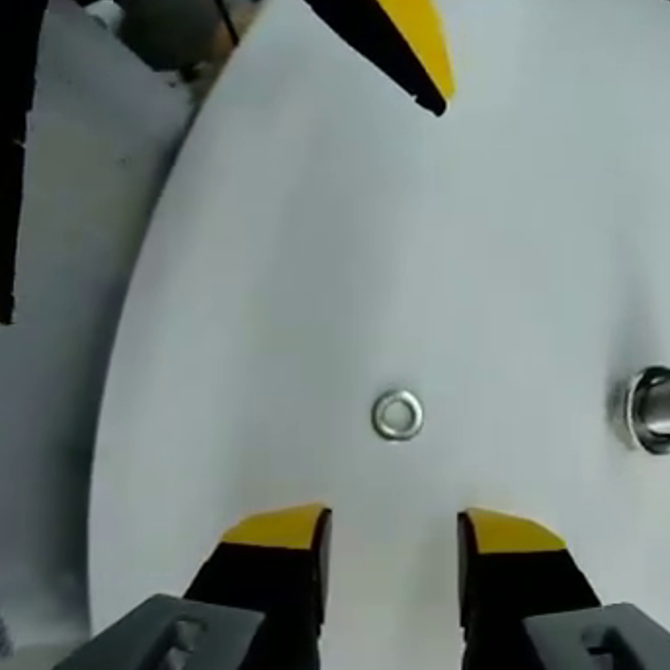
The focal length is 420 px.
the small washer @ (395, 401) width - 0.7 in
